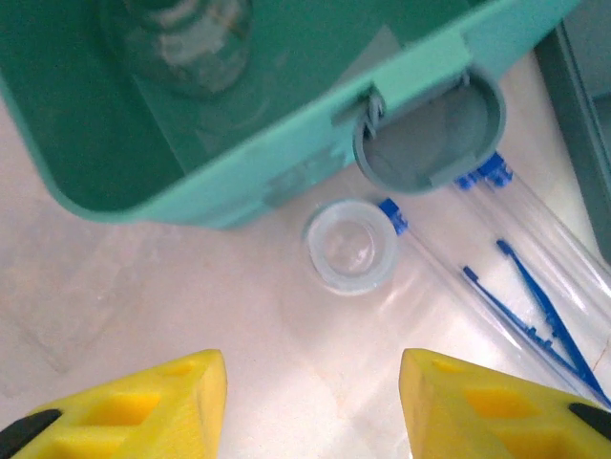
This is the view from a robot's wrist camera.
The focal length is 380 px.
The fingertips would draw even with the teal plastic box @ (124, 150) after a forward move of 9.7 cm.
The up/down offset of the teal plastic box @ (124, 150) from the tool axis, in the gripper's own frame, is 3.1 cm up.
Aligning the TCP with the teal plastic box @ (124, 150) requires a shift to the left.
